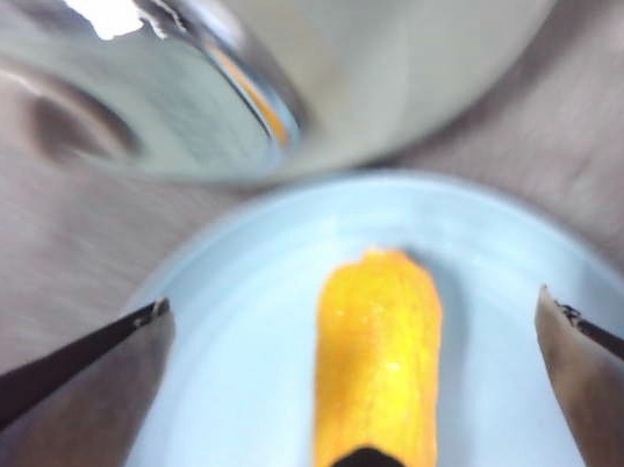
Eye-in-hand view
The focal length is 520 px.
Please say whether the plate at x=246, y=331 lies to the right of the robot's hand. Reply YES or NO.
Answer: NO
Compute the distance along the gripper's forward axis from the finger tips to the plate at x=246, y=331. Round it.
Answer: 2 inches forward.
